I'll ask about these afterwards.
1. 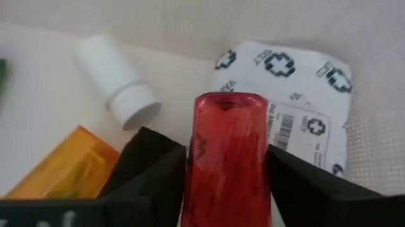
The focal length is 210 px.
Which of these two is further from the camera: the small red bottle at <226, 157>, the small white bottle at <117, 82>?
small white bottle

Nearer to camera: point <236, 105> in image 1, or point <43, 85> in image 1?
point <236, 105> in image 1

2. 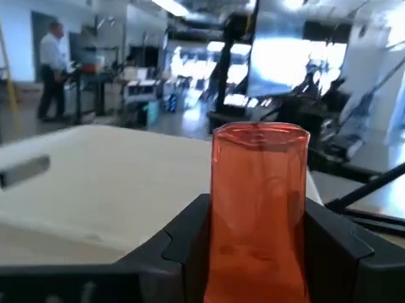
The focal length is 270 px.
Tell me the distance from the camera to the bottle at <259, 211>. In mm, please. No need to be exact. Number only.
83

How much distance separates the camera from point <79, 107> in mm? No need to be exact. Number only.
3793

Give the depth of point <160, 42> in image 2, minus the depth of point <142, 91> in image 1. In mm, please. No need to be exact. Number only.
4207

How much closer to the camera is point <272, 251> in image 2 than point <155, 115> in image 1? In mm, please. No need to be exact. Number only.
136

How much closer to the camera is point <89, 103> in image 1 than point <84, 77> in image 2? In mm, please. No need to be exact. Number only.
3520

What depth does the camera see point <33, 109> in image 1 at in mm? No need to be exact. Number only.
199

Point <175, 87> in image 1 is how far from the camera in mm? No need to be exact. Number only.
232

